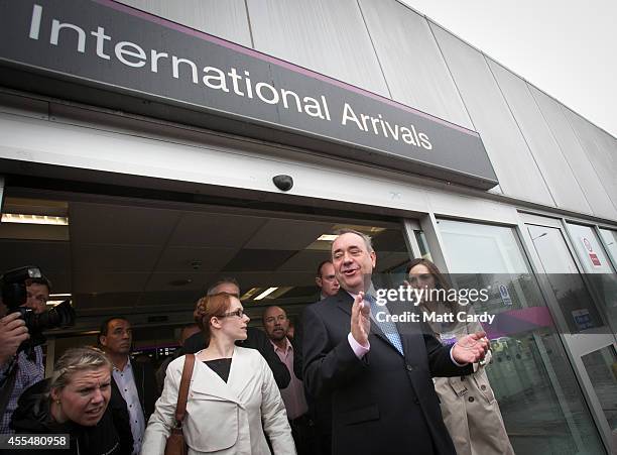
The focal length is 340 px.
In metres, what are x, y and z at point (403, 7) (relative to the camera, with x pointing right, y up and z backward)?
(1.15, 2.65, -4.09)

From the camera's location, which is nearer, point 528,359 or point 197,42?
point 197,42

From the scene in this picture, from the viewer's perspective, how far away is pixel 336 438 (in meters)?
1.32

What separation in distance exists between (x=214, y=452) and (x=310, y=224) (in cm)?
307

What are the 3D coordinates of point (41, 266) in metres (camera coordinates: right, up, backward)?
(-3.69, -0.54, -4.69)

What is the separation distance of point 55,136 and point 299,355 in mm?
1893

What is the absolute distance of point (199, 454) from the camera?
1.49 meters

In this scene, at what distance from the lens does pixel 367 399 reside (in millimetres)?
1304

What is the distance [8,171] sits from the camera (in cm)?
147

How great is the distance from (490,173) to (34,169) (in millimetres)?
3327

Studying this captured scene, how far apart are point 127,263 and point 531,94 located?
6.86 metres

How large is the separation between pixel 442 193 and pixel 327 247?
2608mm

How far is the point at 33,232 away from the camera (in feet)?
12.6

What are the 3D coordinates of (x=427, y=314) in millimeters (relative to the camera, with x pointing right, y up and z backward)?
(529, -384, -1500)

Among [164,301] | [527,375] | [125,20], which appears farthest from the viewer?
[164,301]

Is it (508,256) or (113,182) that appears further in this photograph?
(508,256)

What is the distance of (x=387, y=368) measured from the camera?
135 cm

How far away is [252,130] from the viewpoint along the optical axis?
6.44 feet

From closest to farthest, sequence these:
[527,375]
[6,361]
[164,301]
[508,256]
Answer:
1. [6,361]
2. [527,375]
3. [508,256]
4. [164,301]

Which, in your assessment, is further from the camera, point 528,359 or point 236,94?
point 528,359

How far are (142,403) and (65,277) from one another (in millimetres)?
3840

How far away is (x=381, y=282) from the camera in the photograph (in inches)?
57.1

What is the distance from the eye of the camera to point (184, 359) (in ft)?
5.53
